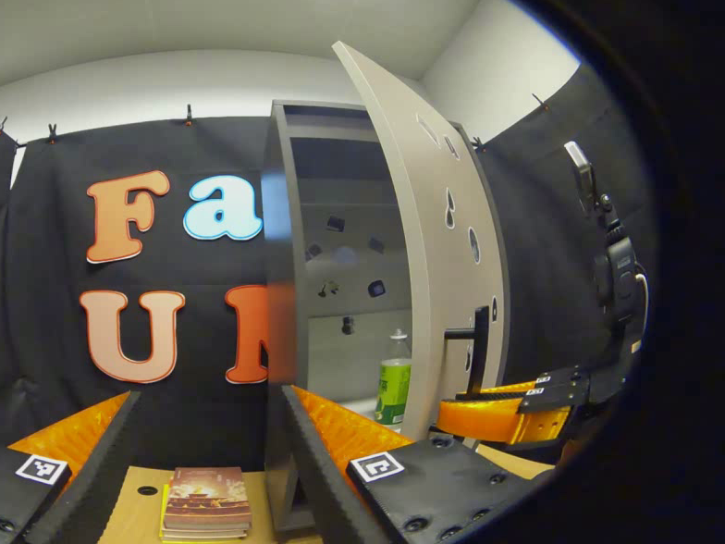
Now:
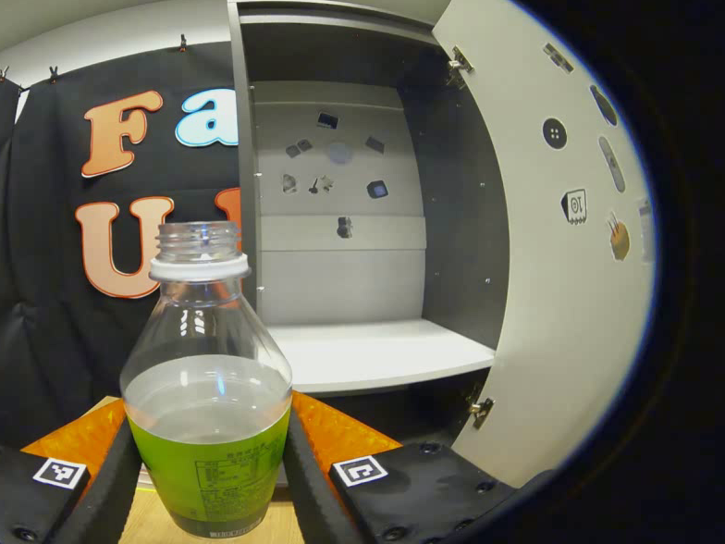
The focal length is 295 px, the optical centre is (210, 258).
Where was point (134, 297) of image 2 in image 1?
[144, 382]
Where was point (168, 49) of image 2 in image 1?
[174, 121]
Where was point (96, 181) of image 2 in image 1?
[102, 268]
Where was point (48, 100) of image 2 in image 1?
[46, 163]
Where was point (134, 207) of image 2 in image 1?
[144, 300]
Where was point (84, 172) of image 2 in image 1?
[90, 257]
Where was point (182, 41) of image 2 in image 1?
[188, 112]
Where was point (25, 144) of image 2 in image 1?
[22, 214]
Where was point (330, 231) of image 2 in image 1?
[336, 329]
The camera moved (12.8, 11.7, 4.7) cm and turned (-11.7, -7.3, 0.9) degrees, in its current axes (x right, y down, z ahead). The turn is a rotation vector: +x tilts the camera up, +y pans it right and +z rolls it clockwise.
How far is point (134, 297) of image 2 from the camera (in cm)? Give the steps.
Same point in image 1: (144, 382)
Lens distortion: too large to triangulate
Estimated depth ~ 77.6 cm
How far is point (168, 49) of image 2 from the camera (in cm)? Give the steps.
Same point in image 1: (174, 121)
Lens distortion: too large to triangulate
Estimated depth ~ 85.2 cm
